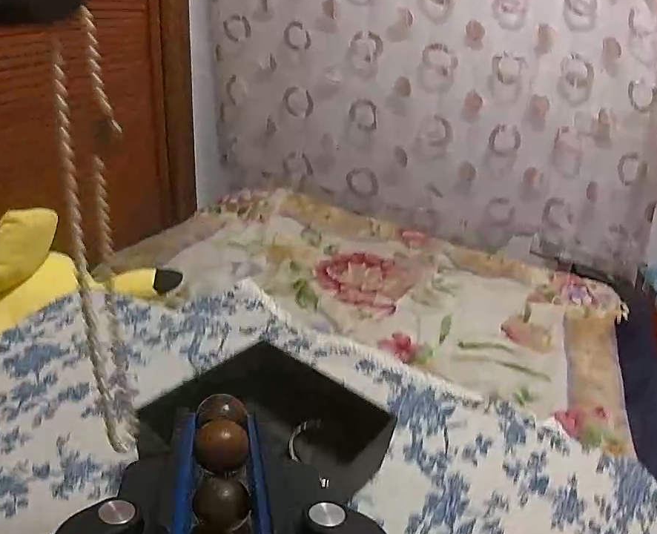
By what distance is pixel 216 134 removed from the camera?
90.83 inches

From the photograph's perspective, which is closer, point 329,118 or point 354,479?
point 354,479

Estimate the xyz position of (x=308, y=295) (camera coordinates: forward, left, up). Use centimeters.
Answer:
(107.4, 4.8, -6.7)

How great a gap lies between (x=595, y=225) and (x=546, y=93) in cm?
60.6

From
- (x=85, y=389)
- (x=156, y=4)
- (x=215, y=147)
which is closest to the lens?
(x=85, y=389)

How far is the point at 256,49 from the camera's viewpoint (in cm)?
203.7

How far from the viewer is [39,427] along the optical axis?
11.84 inches

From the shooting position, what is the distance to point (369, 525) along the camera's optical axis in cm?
7.5

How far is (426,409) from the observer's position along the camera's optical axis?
381 millimetres

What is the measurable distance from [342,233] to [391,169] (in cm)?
80.4

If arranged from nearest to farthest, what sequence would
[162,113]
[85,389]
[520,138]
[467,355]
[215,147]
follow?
[85,389] < [467,355] < [162,113] < [520,138] < [215,147]

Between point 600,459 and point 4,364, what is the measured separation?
1.900 ft

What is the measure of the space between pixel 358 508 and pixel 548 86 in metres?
1.95

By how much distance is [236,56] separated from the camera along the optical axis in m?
2.08

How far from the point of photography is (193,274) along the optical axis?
1.04m

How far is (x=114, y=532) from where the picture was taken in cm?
6.3

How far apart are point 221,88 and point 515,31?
1.46 meters

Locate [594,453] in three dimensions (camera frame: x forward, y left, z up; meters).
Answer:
(0.344, -0.256, -0.156)

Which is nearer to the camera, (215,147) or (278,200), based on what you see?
(278,200)

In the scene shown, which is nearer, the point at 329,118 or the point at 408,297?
the point at 408,297

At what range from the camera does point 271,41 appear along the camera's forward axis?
78.83 inches

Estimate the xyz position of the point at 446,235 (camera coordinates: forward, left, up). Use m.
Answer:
(2.133, -0.569, 0.155)

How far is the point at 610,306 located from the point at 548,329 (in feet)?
0.99
